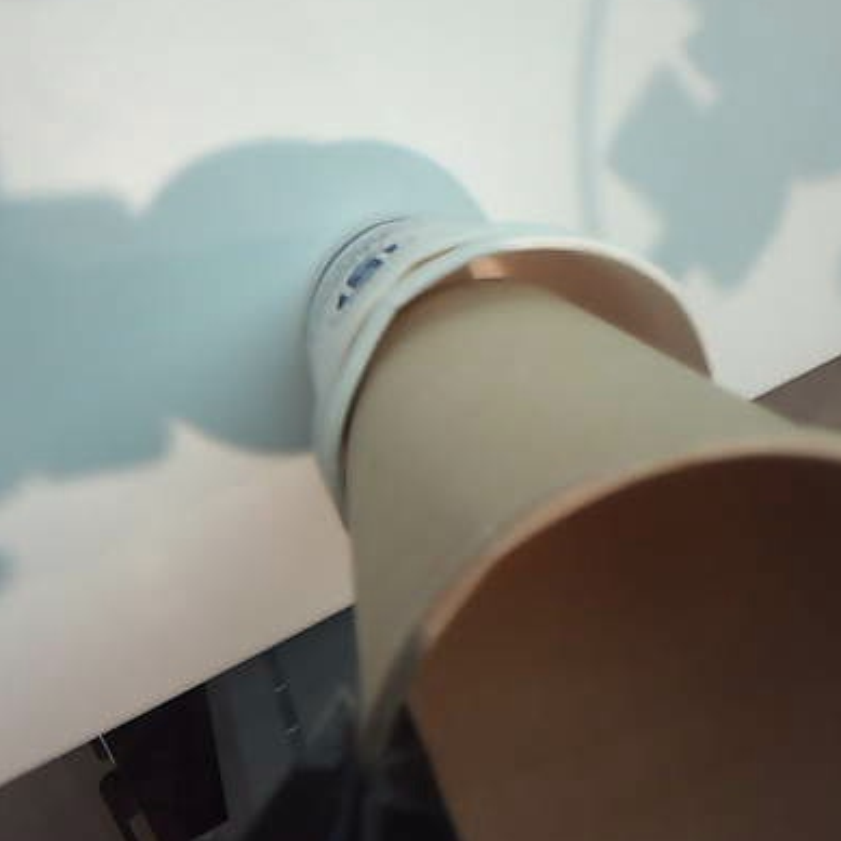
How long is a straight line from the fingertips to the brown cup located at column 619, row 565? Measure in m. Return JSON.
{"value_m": 0.076}

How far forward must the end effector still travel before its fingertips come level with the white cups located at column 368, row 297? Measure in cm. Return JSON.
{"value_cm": 10.3}

